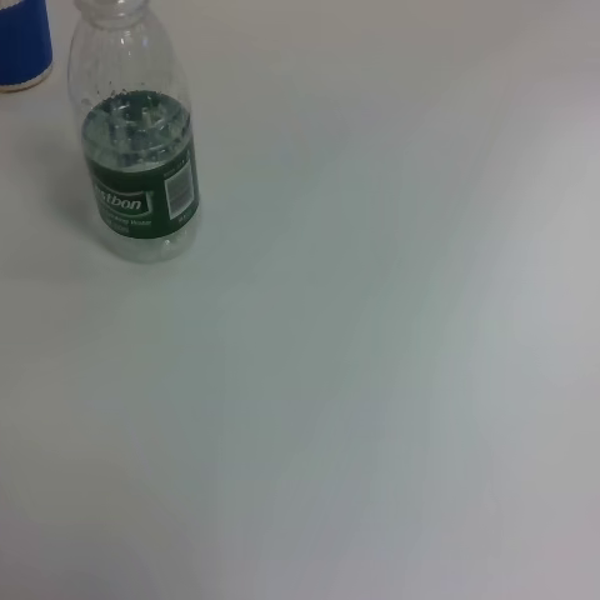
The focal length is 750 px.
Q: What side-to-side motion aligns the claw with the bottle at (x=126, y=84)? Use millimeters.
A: left by 75 millimeters
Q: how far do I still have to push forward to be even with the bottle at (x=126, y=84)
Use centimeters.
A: approximately 27.1 centimeters
